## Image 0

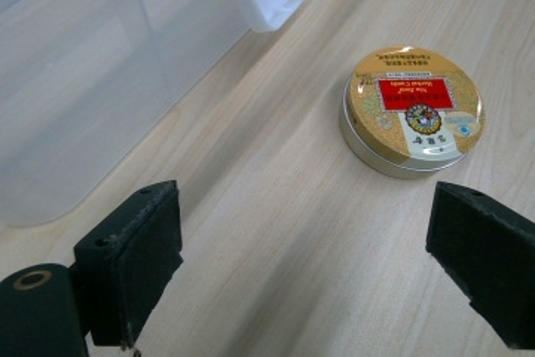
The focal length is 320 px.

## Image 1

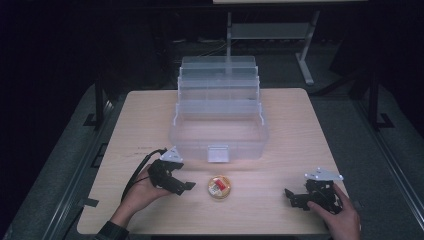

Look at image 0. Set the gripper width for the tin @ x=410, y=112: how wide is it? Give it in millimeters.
To fit around the tin @ x=410, y=112, the fingers should spread 67 mm.
